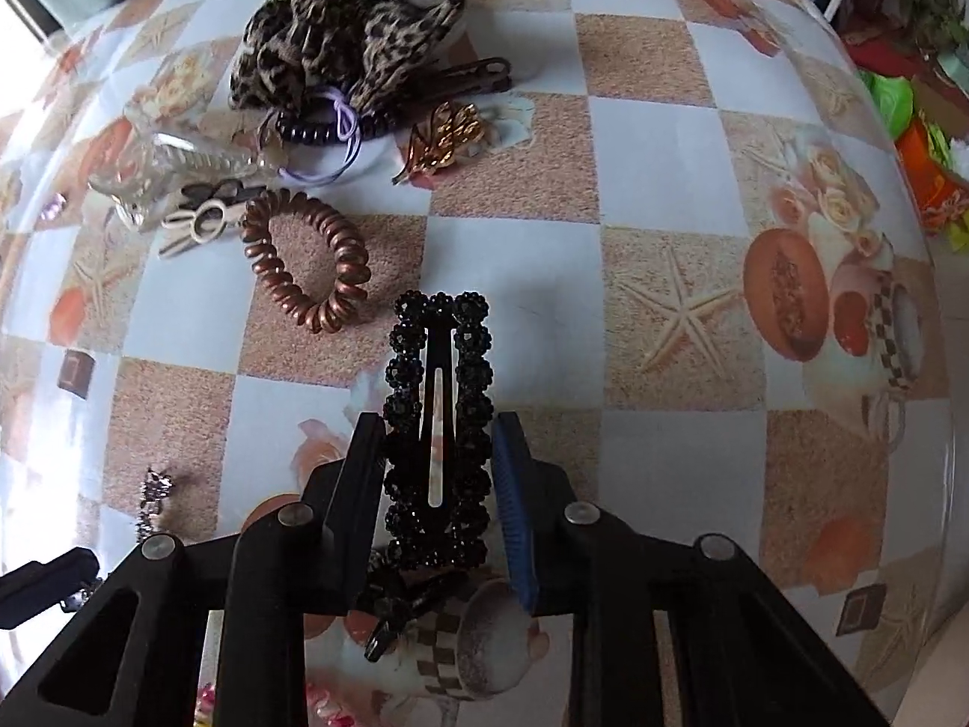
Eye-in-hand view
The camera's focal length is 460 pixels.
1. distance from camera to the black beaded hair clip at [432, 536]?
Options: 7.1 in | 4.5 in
4.5 in
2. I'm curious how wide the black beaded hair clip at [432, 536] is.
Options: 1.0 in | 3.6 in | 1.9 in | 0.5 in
1.0 in
